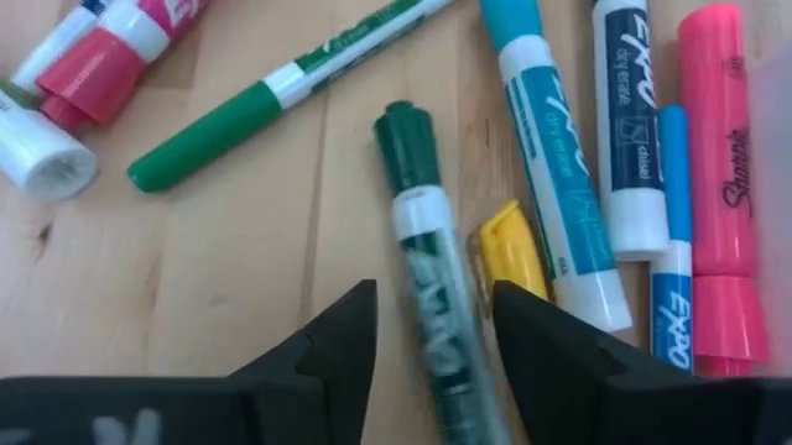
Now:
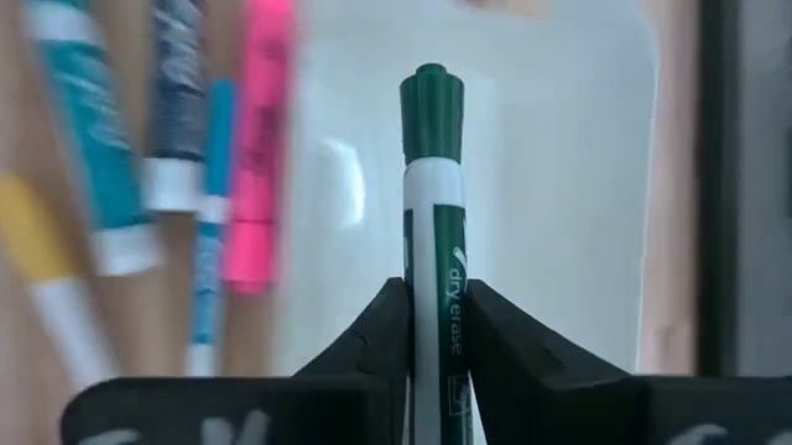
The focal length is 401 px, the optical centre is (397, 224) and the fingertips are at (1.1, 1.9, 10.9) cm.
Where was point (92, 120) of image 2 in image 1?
[575, 146]
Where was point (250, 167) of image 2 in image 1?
[716, 204]
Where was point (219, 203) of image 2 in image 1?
[684, 249]
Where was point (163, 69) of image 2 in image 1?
[638, 92]
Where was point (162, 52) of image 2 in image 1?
[636, 75]
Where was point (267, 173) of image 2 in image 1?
[747, 205]
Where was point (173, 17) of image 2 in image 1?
[637, 40]
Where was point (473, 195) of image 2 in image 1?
out of view
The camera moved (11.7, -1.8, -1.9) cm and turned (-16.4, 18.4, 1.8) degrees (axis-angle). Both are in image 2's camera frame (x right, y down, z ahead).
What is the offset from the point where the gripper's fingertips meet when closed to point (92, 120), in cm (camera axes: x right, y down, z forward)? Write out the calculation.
In image 1: (575, 146)
Lens distortion: small
Corrected for the turn = (575, 146) rotated by (16.4, -18.4, -1.8) degrees = (441, 24)
Shift in x = 441 - 92 = 349 px
Pixels from centre = 441 - 397 = 44 px
Depth = (focal length × move right - pixels from centre × move ahead) / shift = (401 × 11.7 - 44 × (-1.9)) / 349 = (4691.7 - (-83.6)) / 349 = 4775.3 / 349 = 13.7 cm
Right of the camera ≈ -10.6 cm
Down from the camera ≈ -3.6 cm
From the fingertips = (right, down, depth) - fingertips = (-10.6, -3.6, 13.7) - (1.1, 1.9, 10.9) = (-11.7, -5.5, 2.8) cm
If I closed now, would that point be between the fingertips? no
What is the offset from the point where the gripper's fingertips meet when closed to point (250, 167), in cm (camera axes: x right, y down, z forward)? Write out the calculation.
In image 1: (716, 204)
Lens distortion: small
Corrected for the turn = (716, 204) rotated by (16.4, -18.4, -1.8) degrees = (552, 90)
Shift in x = 552 - 250 = 302 px
Pixels from centre = 552 - 397 = 155 px
Depth = (focal length × move right - pixels from centre × move ahead) / shift = (401 × 11.7 - 155 × (-1.9)) / 302 = (4691.7 - (-294.5)) / 302 = 4986.2 / 302 = 16.5 cm
Right of the camera = (x - centre x) × depth / focal length = (250 - 397) × 16.5 / 401 = -6.0 cm
Down from the camera = (y - centre y) × depth / focal length = (167 - 224) × 16.5 / 401 = -2.3 cm
From the fingertips = (right, down, depth) - fingertips = (-6.0, -2.3, 16.5) - (1.1, 1.9, 10.9) = (-7.1, -4.2, 5.6) cm
If I closed now, would that point be between the fingertips? no
